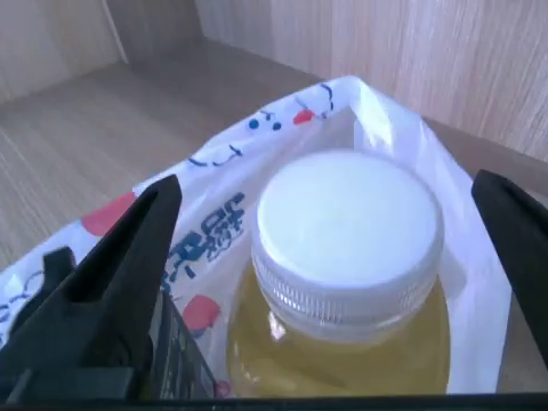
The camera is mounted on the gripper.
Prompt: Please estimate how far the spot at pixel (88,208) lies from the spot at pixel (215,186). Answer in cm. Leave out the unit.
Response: 20.7

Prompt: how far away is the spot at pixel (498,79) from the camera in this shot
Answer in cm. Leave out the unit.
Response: 34.4

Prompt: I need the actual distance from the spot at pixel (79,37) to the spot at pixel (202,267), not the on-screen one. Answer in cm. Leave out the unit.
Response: 47.5

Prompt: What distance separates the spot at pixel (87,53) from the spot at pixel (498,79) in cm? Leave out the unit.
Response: 54.2

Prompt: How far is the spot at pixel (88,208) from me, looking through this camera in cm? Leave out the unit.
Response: 35.5

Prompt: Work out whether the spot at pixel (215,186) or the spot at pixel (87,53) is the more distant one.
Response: spot at pixel (87,53)

